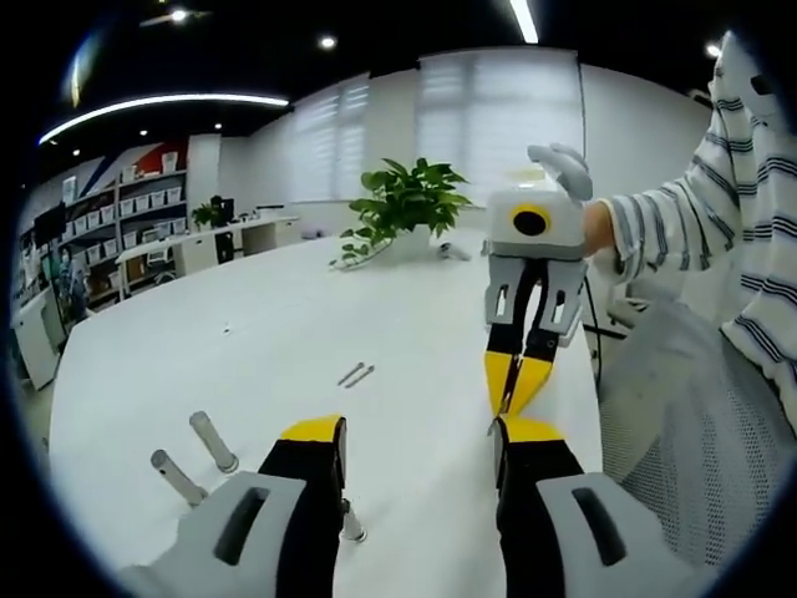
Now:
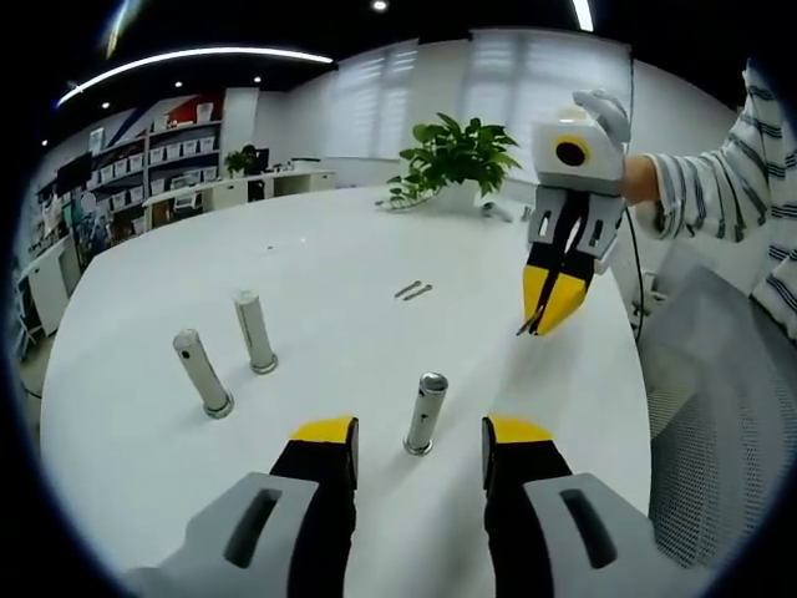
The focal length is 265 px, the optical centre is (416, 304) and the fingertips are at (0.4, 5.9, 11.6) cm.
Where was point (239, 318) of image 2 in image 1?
[196, 431]
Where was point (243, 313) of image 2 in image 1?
[198, 431]
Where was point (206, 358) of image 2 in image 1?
[177, 470]
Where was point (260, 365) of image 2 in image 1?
[224, 466]
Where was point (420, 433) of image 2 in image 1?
[352, 525]
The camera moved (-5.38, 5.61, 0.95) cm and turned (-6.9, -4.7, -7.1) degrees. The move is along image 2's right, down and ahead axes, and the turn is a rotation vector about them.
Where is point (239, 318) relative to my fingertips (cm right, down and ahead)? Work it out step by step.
Same point in image 1: (196, 431)
Lens distortion: too large to triangulate
Depth by eye ≈ 15.8 cm
Right of the camera ≈ -12.6 cm
Down from the camera ≈ 1.0 cm
Offset = (right, down, depth) - fingertips = (-12.6, 1.0, 15.8) - (0.4, 5.9, 11.6) = (-13.0, -4.9, 4.2) cm
Would the fingertips close on that exact spot? no
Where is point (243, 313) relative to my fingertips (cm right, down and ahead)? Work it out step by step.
Same point in image 1: (198, 431)
Lens distortion: too large to triangulate
Depth by eye ≈ 15.5 cm
Right of the camera ≈ -12.0 cm
Down from the camera ≈ 0.6 cm
Offset = (right, down, depth) - fingertips = (-12.0, 0.6, 15.5) - (0.4, 5.9, 11.6) = (-12.4, -5.3, 3.9) cm
Would the fingertips close on that exact spot? no
